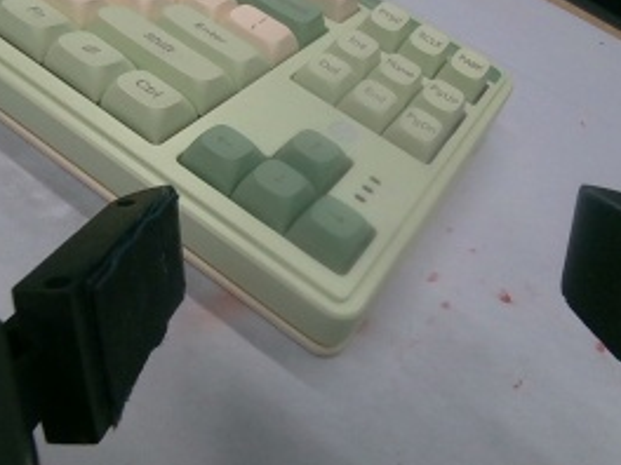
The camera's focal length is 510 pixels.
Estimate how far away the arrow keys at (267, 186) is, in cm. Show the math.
Real size ~ 1.7 cm
Edge pixels: (250, 171), (298, 213)
Size in the image = sqrt((298 - 250)**2 + (213 - 171)**2) = 64 px
Distance = focal length * real size / size in the image = 510 * 1.7 / 64 = 13.5 cm
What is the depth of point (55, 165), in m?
0.157
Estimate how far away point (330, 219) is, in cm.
13.7
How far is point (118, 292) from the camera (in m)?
0.071
